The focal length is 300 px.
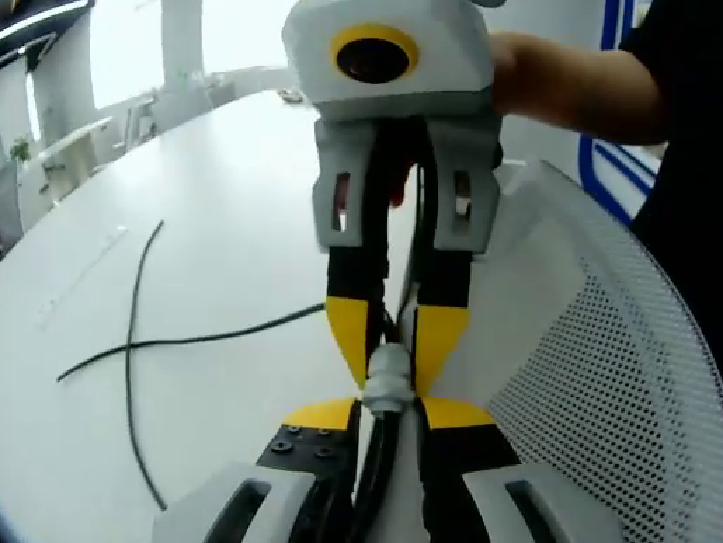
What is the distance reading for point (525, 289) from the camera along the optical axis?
0.637 feet

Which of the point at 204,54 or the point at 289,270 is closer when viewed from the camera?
the point at 289,270

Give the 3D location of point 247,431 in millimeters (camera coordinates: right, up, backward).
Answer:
(-113, -154, -244)

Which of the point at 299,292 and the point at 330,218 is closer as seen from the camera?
the point at 330,218

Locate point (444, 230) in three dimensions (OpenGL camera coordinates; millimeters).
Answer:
(33, 16, -114)

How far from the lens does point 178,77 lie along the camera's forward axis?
2038 millimetres

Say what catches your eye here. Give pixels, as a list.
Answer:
- black cable [372, 466]

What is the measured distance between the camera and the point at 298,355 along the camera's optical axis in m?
0.313

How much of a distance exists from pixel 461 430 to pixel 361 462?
0.197 m

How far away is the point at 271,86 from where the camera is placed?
2092mm

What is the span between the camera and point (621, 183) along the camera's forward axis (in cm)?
131.9

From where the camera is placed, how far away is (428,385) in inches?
4.74

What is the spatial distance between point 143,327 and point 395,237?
0.405 m

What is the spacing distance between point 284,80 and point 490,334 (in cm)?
256.5

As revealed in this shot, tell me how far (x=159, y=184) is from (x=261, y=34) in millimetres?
2110

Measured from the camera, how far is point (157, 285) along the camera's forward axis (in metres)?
0.378

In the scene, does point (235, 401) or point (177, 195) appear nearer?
point (235, 401)

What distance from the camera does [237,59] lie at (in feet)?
6.436
